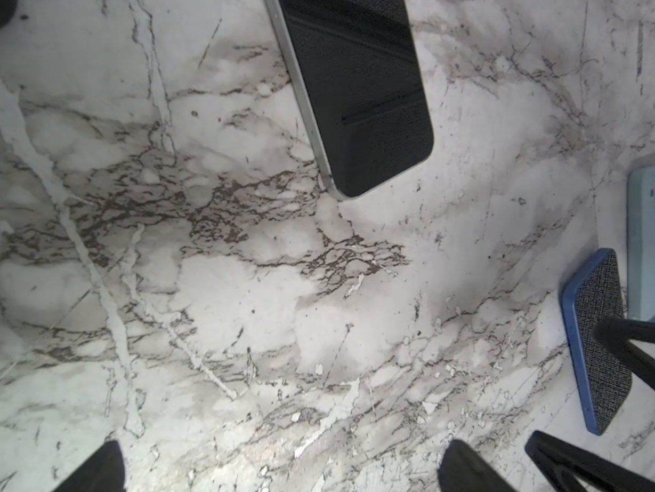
Panning which way, left or right, would be a mistake if you want the pale blue phone case seen at <651, 245> centred in the shot?
a) left
b) right
=> a)
Suppose two grippers wait at opposite side edges of the image. Which one, left or right, has the longer reach to the pale blue phone case seen at <651, 245>?
a) right
b) left
=> b)
